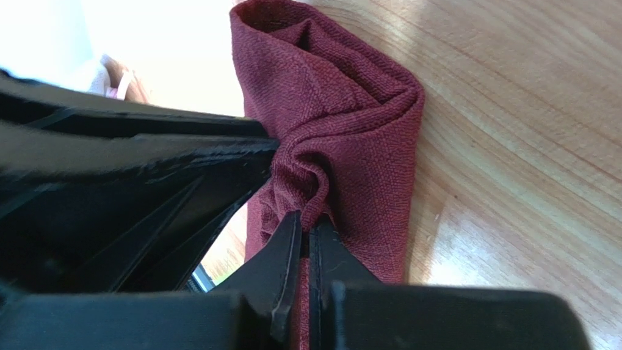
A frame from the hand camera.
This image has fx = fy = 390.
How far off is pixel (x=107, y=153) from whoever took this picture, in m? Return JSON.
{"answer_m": 0.095}

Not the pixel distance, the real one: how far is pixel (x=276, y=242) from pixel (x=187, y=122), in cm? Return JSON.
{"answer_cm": 4.9}

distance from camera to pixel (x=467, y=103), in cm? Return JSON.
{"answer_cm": 11.1}

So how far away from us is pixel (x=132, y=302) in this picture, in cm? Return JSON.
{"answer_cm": 3.4}

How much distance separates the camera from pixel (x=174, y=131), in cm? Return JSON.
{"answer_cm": 12.4}

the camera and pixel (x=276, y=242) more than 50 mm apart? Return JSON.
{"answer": true}

